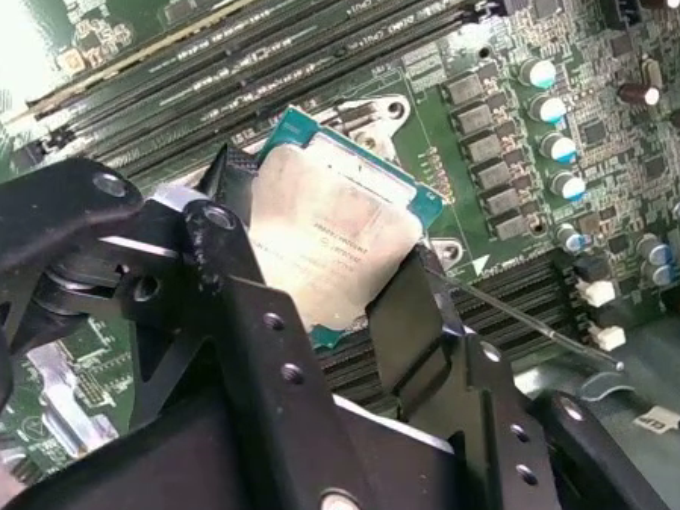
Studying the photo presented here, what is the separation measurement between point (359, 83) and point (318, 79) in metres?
0.014

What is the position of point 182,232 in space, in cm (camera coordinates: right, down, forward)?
(-2.9, -0.4, 10.9)

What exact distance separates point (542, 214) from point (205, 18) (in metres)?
0.133

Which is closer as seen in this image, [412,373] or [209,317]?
[209,317]

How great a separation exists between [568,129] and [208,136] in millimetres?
120

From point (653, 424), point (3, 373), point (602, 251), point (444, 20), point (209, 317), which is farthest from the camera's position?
point (602, 251)

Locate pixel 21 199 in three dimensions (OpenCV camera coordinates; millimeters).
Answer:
(-49, -9, 88)

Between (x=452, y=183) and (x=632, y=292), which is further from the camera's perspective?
(x=632, y=292)

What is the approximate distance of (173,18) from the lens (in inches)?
7.04

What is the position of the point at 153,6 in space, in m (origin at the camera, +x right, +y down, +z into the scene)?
(-0.056, -0.075, 0.177)

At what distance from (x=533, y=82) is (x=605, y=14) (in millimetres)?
31

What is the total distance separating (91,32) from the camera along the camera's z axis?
0.178 m

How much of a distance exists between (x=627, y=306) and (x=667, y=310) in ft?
0.055

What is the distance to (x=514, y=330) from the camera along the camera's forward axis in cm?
23.8

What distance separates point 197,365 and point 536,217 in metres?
0.161

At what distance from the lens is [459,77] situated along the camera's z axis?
0.194m

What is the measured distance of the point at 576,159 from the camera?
21.4 centimetres

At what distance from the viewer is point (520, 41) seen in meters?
0.195

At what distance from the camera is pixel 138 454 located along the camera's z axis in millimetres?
65

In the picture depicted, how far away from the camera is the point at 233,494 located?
0.222 feet

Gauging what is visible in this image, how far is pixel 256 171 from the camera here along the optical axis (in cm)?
14.0

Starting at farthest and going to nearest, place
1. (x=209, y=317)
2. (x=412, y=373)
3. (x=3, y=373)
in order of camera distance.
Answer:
(x=412, y=373), (x=209, y=317), (x=3, y=373)

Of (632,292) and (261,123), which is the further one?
(632,292)
